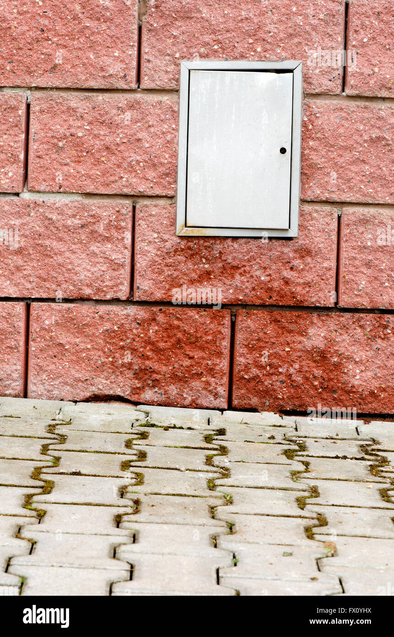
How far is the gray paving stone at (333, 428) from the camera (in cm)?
352.1
